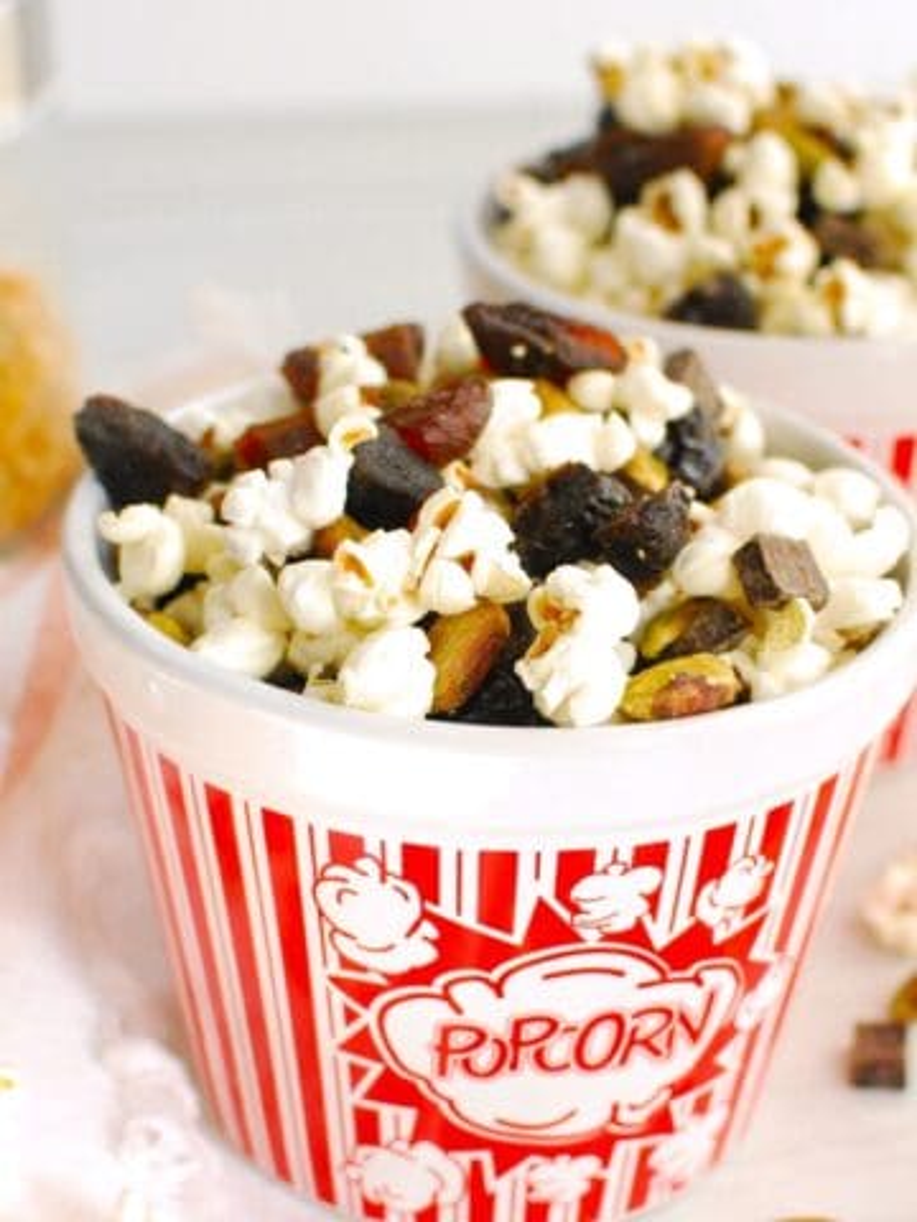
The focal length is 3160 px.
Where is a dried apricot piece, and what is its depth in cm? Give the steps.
Location: (541, 342)
Opposite edges: (464, 319), (625, 360)
Span in the image = sqrt((625 - 464)^2 + (360 - 319)^2) = 166 px
True span ≈ 2.8 cm
Depth = focal length * true span / span in the image = 3160 * 2.8 / 166 = 53.3 cm
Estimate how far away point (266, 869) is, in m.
0.485
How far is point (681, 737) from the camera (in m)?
0.466
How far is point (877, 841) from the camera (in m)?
0.607
